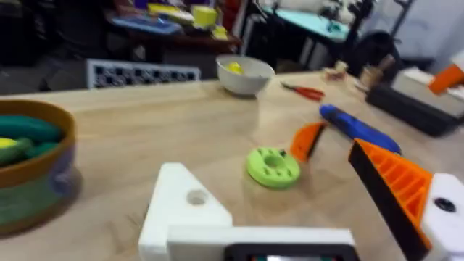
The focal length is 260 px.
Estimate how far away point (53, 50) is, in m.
3.011
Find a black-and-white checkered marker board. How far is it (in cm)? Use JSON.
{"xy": [110, 73], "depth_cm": 151.5}
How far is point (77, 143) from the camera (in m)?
0.427
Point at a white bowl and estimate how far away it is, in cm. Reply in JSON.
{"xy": [245, 84], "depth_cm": 64.0}
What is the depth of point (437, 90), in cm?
35.2
